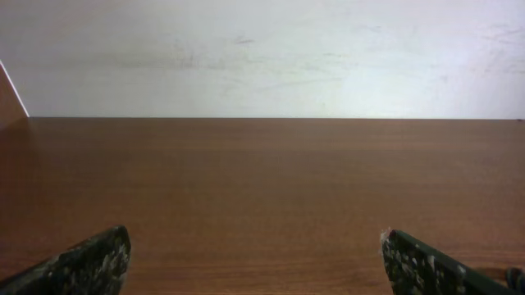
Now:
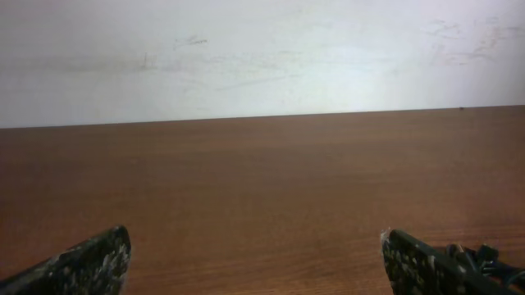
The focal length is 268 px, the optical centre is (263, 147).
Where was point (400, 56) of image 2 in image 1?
[452, 61]
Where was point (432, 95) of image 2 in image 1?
[485, 105]
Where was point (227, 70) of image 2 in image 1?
[269, 71]
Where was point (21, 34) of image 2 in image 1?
[84, 32]
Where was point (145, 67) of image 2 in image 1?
[191, 65]
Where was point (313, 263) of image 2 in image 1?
[355, 271]
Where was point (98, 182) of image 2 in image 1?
[143, 172]
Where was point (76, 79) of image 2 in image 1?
[127, 74]
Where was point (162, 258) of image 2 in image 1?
[204, 251]
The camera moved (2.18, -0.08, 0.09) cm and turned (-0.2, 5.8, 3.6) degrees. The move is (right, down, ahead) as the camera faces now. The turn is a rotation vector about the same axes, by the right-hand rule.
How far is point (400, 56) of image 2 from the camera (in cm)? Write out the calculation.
Same point in image 1: (452, 61)
Lens distortion: small
Corrected for the turn = (452, 61) rotated by (0.2, -5.8, -3.6) degrees = (409, 55)
Parallax in x = 409 - 400 = 9 px, too small to triangulate
Depth by eye ≈ 61.0 cm
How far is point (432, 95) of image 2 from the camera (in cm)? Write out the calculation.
Same point in image 1: (485, 105)
Lens distortion: small
Corrected for the turn = (485, 105) rotated by (0.2, -5.8, -3.6) degrees = (440, 95)
Parallax in x = 440 - 432 = 8 px, too small to triangulate
Depth by eye ≈ 67.1 cm
